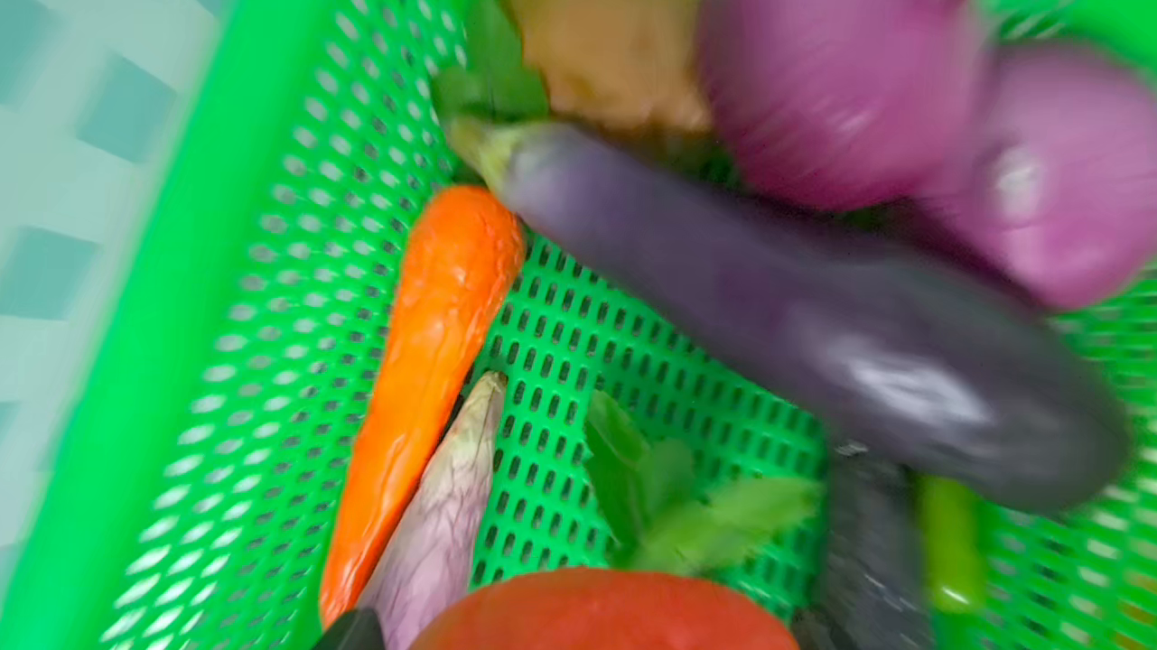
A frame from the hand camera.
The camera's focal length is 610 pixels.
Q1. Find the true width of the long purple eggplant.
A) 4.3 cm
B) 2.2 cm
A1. A)

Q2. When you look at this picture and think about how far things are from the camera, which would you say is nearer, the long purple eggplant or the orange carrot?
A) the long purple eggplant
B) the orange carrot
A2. A)

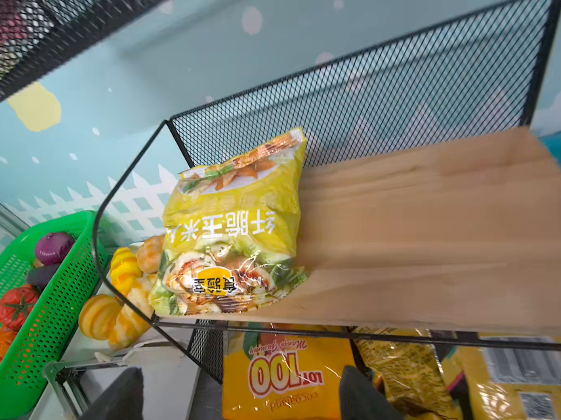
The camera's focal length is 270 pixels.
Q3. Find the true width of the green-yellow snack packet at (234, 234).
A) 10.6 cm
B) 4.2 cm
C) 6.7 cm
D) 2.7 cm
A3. A)

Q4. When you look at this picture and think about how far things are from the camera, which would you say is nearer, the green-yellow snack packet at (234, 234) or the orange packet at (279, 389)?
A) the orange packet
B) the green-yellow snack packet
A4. B)

